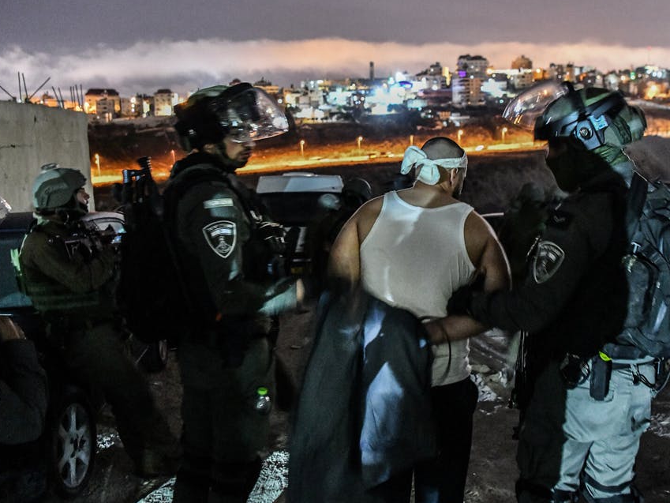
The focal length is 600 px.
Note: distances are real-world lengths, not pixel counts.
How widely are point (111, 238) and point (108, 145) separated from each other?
173ft

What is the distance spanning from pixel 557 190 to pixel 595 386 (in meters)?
3.76

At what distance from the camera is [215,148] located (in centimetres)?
291

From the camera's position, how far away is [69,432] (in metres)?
3.83

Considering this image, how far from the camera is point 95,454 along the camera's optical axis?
4.09 m

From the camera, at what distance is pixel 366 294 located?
231 centimetres

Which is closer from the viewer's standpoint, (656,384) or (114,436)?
(656,384)

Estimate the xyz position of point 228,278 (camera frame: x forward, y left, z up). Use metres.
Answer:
(2.71, 0.47, -0.12)

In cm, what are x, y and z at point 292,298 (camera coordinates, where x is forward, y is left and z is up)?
(278, 19, -22)

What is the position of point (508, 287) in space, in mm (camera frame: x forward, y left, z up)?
(2365, -705, -144)

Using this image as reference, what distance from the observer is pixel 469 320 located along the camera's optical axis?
2.36 meters

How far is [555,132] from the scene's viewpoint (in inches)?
103

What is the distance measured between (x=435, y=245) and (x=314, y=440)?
85 centimetres

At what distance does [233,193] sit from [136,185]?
0.60 m

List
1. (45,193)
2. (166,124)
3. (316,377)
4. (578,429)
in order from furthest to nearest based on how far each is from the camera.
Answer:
(166,124) → (45,193) → (578,429) → (316,377)

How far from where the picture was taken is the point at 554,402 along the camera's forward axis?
2.59 meters

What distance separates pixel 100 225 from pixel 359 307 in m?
4.79

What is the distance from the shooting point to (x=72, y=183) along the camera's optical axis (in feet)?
12.8

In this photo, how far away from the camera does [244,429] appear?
2.85 m

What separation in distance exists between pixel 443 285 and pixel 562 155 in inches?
35.3

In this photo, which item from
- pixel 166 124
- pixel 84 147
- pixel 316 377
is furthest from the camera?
pixel 166 124

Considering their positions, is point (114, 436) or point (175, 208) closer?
point (175, 208)

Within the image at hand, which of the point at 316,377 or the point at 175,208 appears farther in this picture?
the point at 175,208
